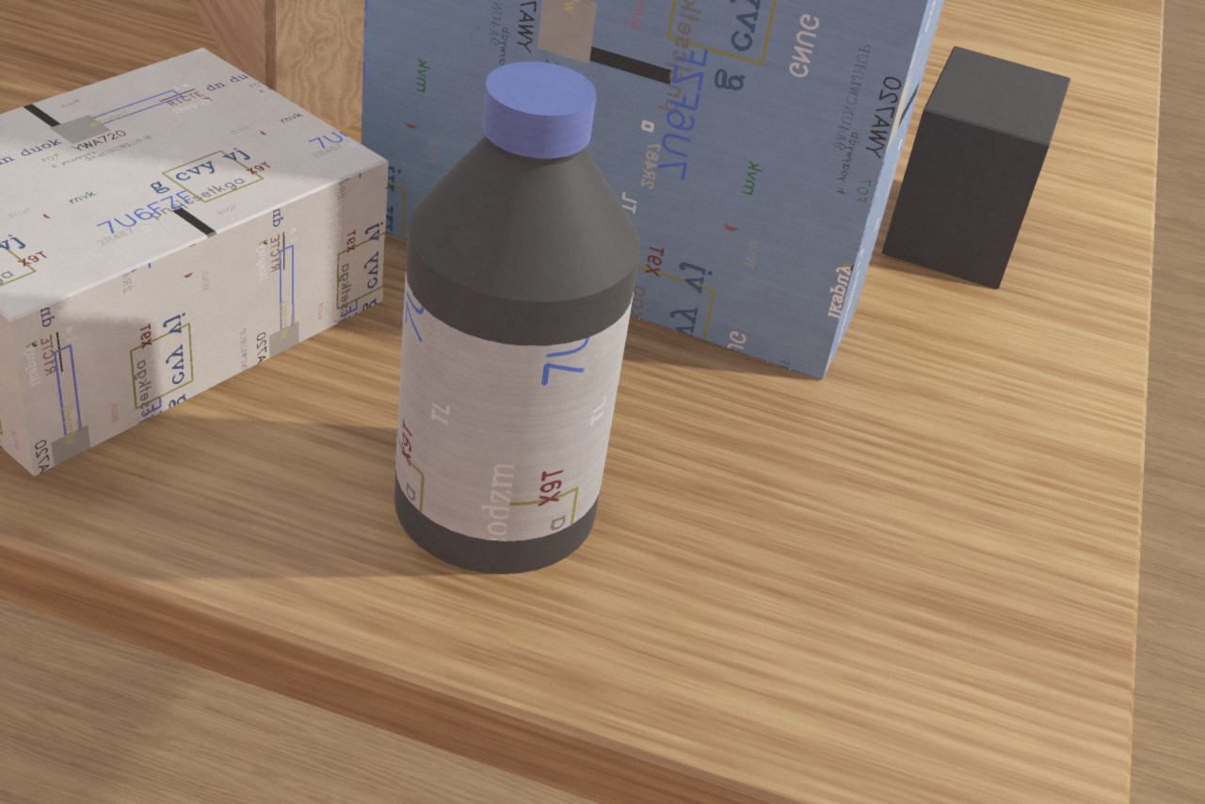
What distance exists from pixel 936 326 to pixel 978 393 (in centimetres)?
4.3

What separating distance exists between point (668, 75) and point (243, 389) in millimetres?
186

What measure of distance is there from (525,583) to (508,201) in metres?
0.131

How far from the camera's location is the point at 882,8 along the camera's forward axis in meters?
0.489

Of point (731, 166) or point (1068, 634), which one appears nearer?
point (1068, 634)

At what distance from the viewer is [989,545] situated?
521 millimetres

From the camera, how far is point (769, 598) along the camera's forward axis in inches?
19.24

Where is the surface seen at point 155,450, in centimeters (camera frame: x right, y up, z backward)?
(-14.9, -1.6, -50.6)

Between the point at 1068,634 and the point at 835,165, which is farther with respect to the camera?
the point at 835,165

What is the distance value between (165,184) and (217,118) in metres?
0.049

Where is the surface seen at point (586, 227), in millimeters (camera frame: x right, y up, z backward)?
(-5, 48, -418)

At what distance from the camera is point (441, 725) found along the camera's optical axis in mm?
454

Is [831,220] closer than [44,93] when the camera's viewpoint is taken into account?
Yes

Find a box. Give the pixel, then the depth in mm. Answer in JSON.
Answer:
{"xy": [974, 166], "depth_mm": 617}

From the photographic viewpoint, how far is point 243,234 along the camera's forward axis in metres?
0.507

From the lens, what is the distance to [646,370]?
22.54 inches

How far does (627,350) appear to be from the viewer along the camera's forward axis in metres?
0.580

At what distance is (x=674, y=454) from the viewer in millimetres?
537
